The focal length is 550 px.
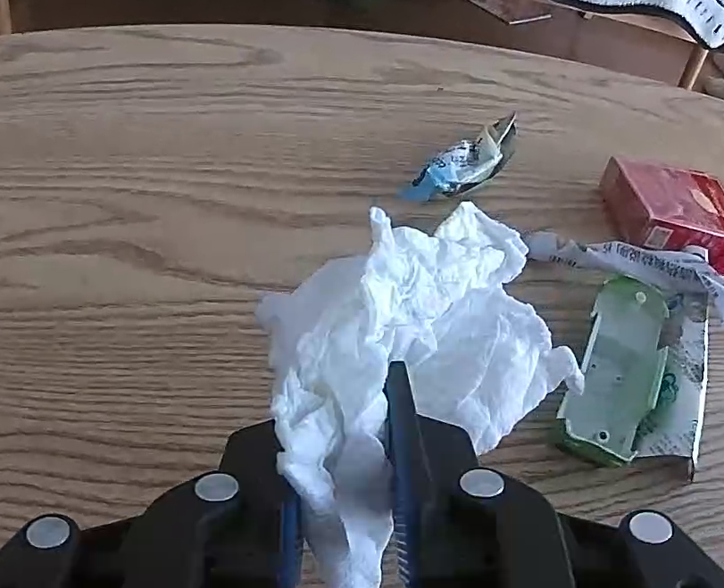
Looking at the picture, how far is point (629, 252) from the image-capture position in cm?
22.8

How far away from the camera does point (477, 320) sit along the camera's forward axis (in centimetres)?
15.0

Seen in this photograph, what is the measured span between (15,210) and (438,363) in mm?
210

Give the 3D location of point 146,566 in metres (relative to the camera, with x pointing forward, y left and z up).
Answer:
(0.062, 0.028, -0.037)

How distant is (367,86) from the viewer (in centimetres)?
31.8

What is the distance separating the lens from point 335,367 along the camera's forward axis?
118 mm

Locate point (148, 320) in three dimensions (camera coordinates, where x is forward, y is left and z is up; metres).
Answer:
(0.204, 0.083, -0.011)

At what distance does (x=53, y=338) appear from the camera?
190mm

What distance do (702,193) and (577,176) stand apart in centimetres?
7.9

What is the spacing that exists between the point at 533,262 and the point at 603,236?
53 millimetres

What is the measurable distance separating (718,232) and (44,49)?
17.23 inches

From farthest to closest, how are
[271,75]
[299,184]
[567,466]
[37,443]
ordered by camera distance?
[271,75], [299,184], [567,466], [37,443]

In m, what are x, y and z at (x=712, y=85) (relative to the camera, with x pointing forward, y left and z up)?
(1.478, -1.197, 0.671)

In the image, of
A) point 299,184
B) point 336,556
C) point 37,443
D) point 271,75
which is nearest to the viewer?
point 336,556

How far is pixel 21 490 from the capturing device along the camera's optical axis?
154 millimetres

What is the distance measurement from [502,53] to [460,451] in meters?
0.36

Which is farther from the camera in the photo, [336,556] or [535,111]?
[535,111]

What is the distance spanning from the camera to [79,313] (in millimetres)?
199

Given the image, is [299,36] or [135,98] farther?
[299,36]

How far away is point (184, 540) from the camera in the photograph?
68 mm

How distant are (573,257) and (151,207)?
0.637 ft

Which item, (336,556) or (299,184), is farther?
(299,184)

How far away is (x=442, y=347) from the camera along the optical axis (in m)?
0.14
